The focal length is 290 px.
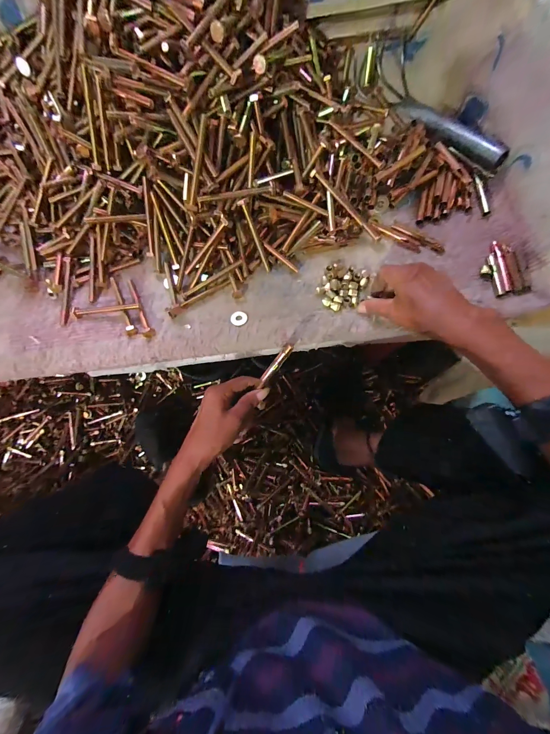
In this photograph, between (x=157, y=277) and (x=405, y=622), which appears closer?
(x=405, y=622)

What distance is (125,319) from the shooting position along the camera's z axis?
1.414ft

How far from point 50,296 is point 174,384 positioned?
41.2 cm

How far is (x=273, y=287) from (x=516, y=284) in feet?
1.155

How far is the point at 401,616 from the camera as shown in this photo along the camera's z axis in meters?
0.320

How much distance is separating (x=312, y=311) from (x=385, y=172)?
9.66 inches

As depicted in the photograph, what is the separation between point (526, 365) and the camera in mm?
263

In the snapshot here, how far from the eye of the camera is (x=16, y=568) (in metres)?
0.640

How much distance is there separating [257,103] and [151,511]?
20.80 inches

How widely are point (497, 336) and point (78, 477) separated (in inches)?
36.65

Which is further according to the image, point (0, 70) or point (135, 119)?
point (0, 70)

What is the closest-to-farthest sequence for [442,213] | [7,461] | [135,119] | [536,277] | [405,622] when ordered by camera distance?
[405,622] → [135,119] → [536,277] → [442,213] → [7,461]

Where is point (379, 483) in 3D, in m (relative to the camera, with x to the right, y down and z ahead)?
(0.252, 0.282, 0.692)

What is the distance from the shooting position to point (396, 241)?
0.451 metres

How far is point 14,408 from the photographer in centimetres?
81.7

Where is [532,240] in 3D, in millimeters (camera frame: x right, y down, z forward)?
(358, -175, 397)

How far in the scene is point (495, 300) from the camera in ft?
1.364

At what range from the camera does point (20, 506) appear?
0.711 meters

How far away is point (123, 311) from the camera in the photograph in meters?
0.433

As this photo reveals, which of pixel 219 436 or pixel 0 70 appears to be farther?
pixel 0 70

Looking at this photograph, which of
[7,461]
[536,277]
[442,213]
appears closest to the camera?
[536,277]

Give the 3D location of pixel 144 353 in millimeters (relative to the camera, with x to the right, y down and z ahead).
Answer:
(-190, -20, 417)

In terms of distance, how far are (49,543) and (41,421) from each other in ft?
0.993
